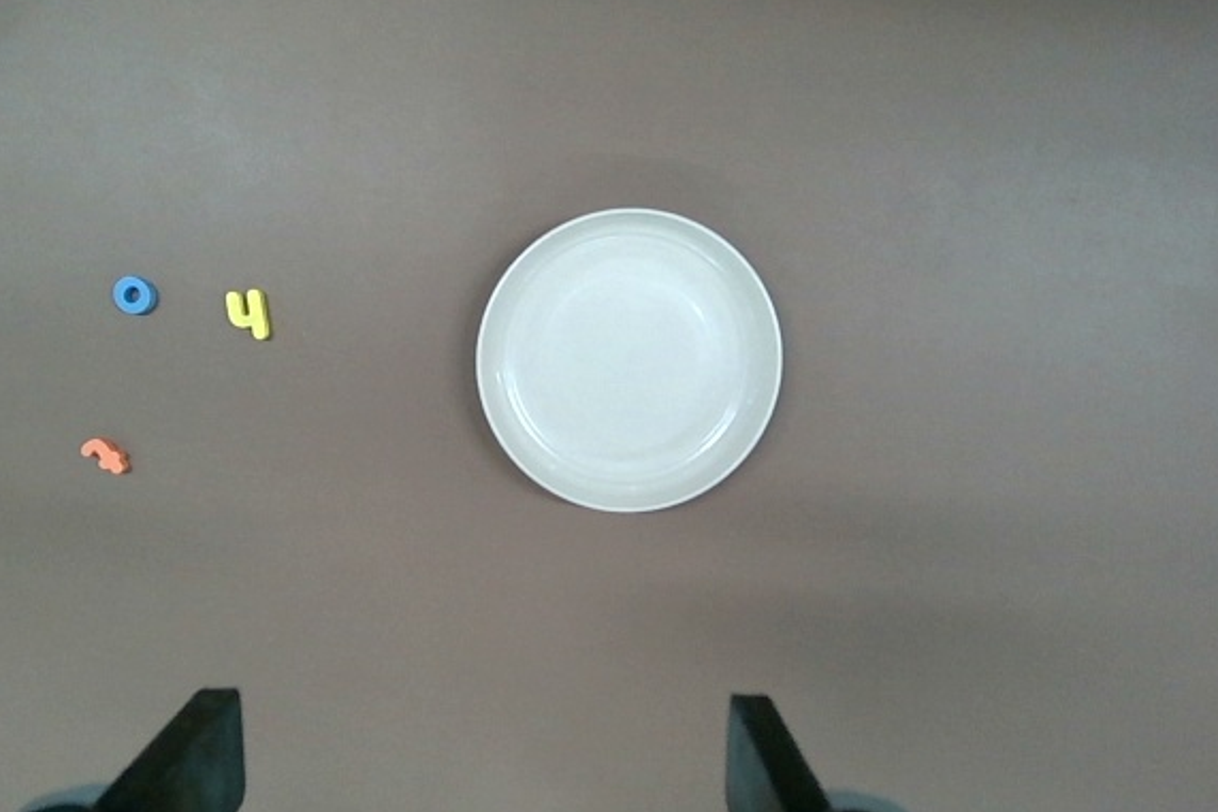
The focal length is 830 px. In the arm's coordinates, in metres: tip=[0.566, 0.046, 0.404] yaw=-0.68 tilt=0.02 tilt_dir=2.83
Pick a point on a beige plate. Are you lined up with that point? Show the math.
Beige plate: at (630, 361)
Going straight down, the gripper lands at: (538, 427)
Gap right in the picture ≈ 0.063 m
Gap up in the picture ≈ 0.043 m
Picture right, in the arm's axes = (cos(yaw), sin(yaw)) = (cos(-0.68), sin(-0.68)) = (0.778, -0.629)
Picture up, in the arm's axes = (-sin(yaw), cos(yaw)) = (0.629, 0.778)
Move = gap right · picture right + gap up · picture up = 0.063 · (0.778, -0.629) + 0.043 · (0.629, 0.778) = (0.076, -0.006) m
Goal = tip + move = (0.566, 0.046) + (0.076, -0.006) = (0.642, 0.040) m
Length of the move = √(0.076² + (-0.006)²) = 0.076 m
Lined up (within 0.02 m)? 0.076 ≥ 0.02, so no
